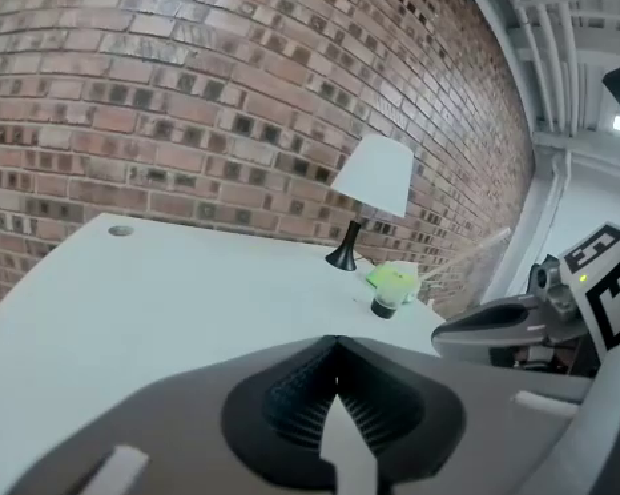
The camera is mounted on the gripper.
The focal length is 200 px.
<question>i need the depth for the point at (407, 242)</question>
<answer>Maybe 92.7 cm.</answer>
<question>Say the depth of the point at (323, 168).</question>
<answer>The depth is 59.1 cm.</answer>
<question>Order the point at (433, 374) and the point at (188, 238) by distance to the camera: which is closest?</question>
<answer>Should be the point at (433, 374).</answer>
